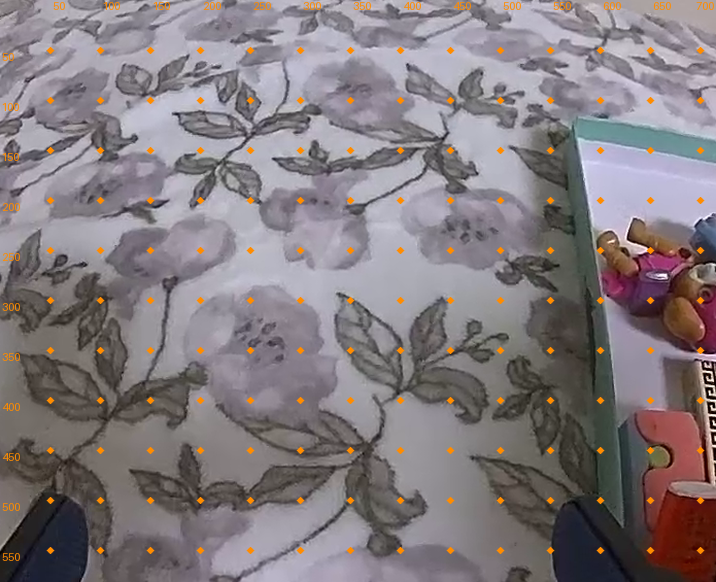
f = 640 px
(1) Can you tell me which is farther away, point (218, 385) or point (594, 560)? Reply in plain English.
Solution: Point (218, 385) lies farther out.
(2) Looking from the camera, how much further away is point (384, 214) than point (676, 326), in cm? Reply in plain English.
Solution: 7.0 cm farther.
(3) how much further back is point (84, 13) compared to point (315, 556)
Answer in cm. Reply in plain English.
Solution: Depth difference is 27.4 cm.
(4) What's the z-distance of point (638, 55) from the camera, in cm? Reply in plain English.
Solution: About 44.9 cm from the camera.
